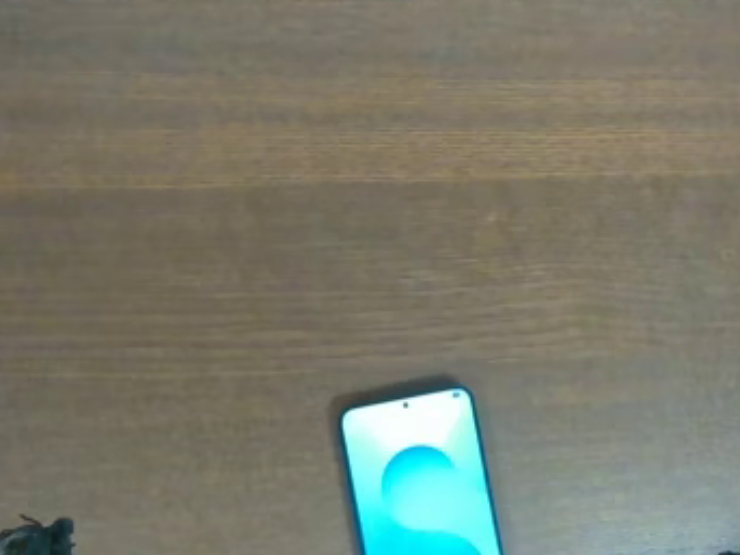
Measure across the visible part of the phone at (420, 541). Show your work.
Actual size ≈ 7.4 cm
Edges: (364, 553), (497, 527)
Apparent size = √((497 - 364)² + (553 - 527)²) = 136 px
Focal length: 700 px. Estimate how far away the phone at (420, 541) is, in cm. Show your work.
Distance = focal length · actual size / apparent size = 700 · 7.4 / 136 = 38.1 cm
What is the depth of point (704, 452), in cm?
41.6
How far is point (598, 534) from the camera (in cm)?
40.3
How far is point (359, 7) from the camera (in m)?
0.410
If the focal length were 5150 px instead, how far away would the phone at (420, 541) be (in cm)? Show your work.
Distance = focal length · actual size / apparent size = 5150 · 7.4 / 136 = 280.2 cm
